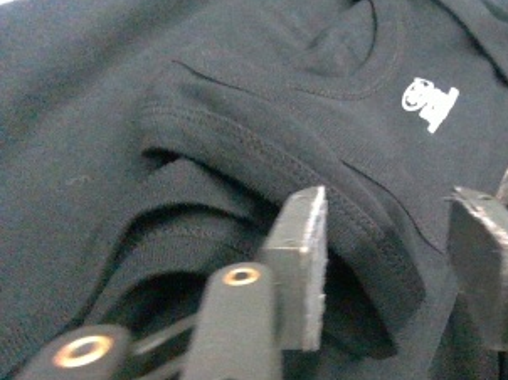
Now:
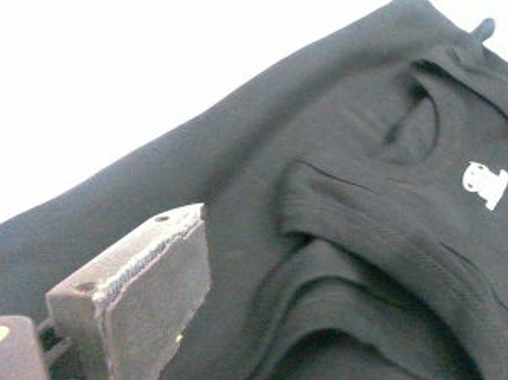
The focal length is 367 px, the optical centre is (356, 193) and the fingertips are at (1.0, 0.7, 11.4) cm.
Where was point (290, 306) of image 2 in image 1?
[128, 243]
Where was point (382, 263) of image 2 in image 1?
[261, 187]
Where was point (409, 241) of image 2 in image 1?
[298, 158]
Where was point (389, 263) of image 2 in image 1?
[270, 186]
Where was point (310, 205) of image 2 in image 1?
[173, 114]
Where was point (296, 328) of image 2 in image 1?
[134, 272]
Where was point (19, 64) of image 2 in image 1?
out of view
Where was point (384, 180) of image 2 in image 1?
[287, 89]
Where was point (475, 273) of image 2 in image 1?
[390, 202]
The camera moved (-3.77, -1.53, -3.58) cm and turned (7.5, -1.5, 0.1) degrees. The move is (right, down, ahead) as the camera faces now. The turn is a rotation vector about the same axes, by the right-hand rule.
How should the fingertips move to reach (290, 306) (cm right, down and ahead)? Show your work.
Match in image 1: (128, 243)
Lens distortion: small
Corrected for the turn = (128, 243) rotated by (-7.5, 1.5, -0.1) degrees = (135, 292)
Disparity in x = 135 - 290 = -155 px
Pixels from centre = 135 - 356 = -221 px
Depth = (focal length * move right - pixels from centre * move ahead) / disparity = (367 * (-3.77) - (-221) * (-3.58)) / (-155) = (-1383.59 - 791.18) / (-155) = -2174.77 / (-155) = 14.0 cm
Right of the camera = (x - centre x) * depth / focal length = (290 - 356) * 14.0 / 367 = -2.5 cm
Down from the camera = (y - centre y) * depth / focal length = (306 - 193) * 14.0 / 367 = 4.3 cm
Offset = (right, down, depth) - fingertips = (-2.5, 4.3, 14.0) - (1.0, 0.7, 11.4) = (-3.5, 3.6, 2.6) cm
Would closing now pinch that exact spot? no
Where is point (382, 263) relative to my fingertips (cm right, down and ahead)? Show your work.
Match in image 1: (261, 187)
Lens distortion: small
Corrected for the turn = (261, 187) rotated by (-7.5, 1.5, -0.1) degrees = (271, 235)
Disparity in x = 271 - 382 = -111 px
Pixels from centre = 271 - 356 = -85 px
Depth = (focal length * move right - pixels from centre * move ahead) / disparity = (367 * (-3.77) - (-85) * (-3.58)) / (-111) = (-1383.59 - 304.3) / (-111) = -1687.89 / (-111) = 15.2 cm
Right of the camera = (x - centre x) * depth / focal length = (382 - 356) * 15.2 / 367 = 1.1 cm
Down from the camera = (y - centre y) * depth / focal length = (263 - 193) * 15.2 / 367 = 2.9 cm
Offset = (right, down, depth) - fingertips = (1.1, 2.9, 15.2) - (1.0, 0.7, 11.4) = (0.1, 2.2, 3.8) cm
Would closing now pinch that exact spot? no
